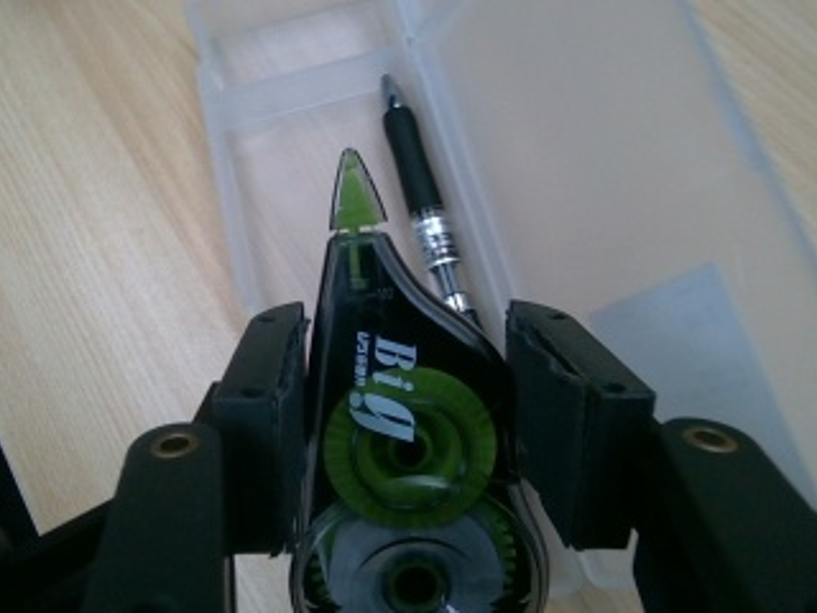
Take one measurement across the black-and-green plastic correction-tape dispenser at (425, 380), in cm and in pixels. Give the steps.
Real size ≈ 3.3 cm
Edge pixels: (309, 378), (510, 383)
Apparent size = √((510 - 309)² + (383 - 378)²) = 201 px
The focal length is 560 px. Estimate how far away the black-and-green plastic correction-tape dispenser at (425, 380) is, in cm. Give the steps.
Depth = focal length · real size / apparent size = 560 · 3.3 / 201 = 9.2 cm
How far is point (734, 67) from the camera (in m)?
0.191
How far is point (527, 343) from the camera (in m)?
0.087
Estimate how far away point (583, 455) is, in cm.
7.2
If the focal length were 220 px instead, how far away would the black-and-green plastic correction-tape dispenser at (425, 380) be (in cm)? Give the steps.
Depth = focal length · real size / apparent size = 220 · 3.3 / 201 = 3.6 cm
